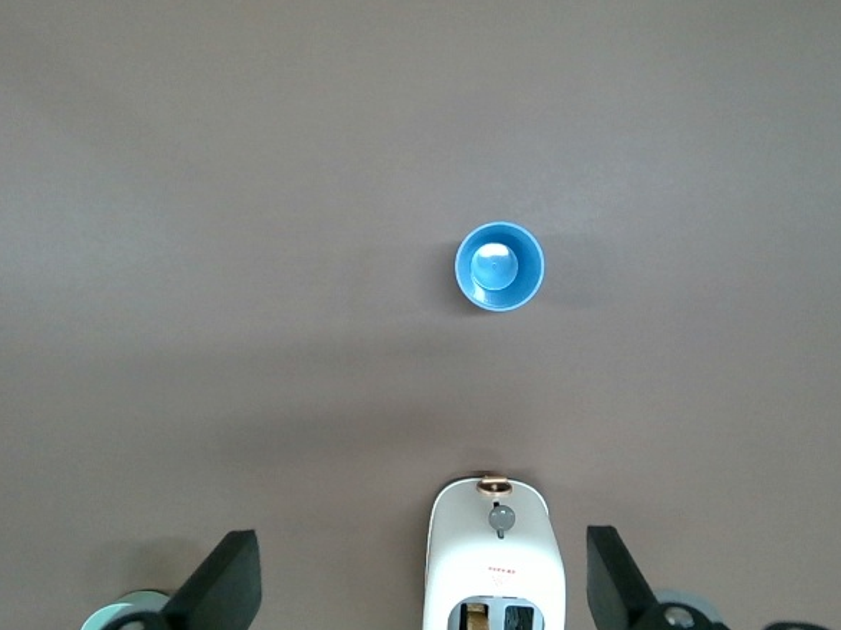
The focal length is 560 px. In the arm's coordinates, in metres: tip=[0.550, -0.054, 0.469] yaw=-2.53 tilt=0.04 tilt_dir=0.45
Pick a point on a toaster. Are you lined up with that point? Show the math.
Toaster: at (492, 623)
Spot straight below the gripper: (462, 341)
Error right in the picture ≈ 0.029 m
Error up in the picture ≈ -0.245 m
Picture right, in the arm's axes = (cos(yaw), sin(yaw)) = (cos(-2.53), sin(-2.53)) = (-0.819, -0.574)
Picture up, in the arm's axes = (-sin(yaw), cos(yaw)) = (0.574, -0.819)
Move = error right * picture right + error up * picture up = 0.029 * (-0.819, -0.574) + (-0.245) * (0.574, -0.819) = (-0.164, 0.184) m
Goal = tip + move = (0.550, -0.054) + (-0.164, 0.184) = (0.386, 0.130) m
Length of the move = sqrt((-0.164)^2 + 0.184^2) = 0.246 m
Lined up (within 0.02 m)? 0.246 >= 0.02, so no
